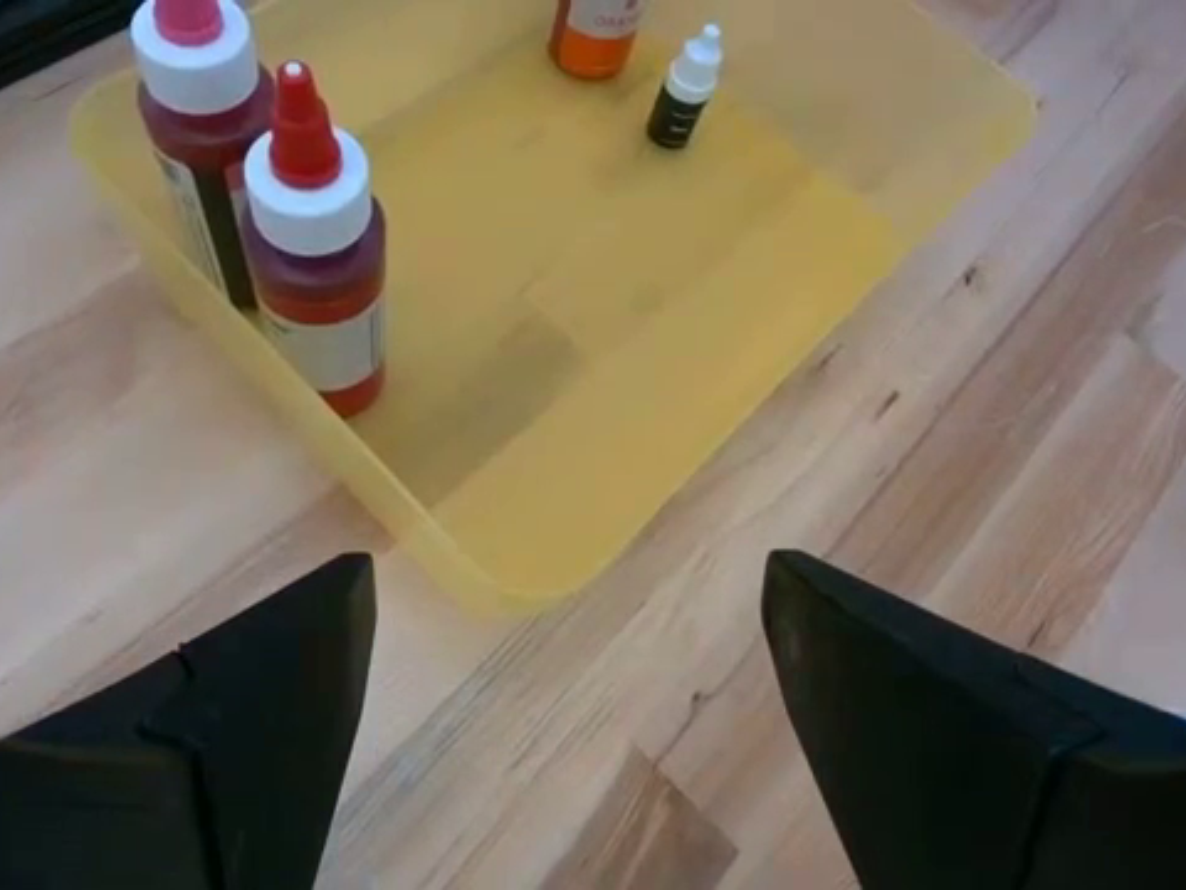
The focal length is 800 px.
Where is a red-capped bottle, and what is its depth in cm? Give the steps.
Location: (312, 223)
Edges: (245, 238), (384, 238)
Span in pixels = 384 − 245 = 139 px
True span ≈ 3.1 cm
Distance = focal length × true span / span in pixels = 800 × 3.1 / 139 = 17.8 cm
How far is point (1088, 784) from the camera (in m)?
0.055
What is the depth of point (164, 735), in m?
0.060
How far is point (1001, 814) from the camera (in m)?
0.063
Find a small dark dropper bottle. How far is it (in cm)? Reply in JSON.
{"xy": [690, 75], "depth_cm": 29.5}
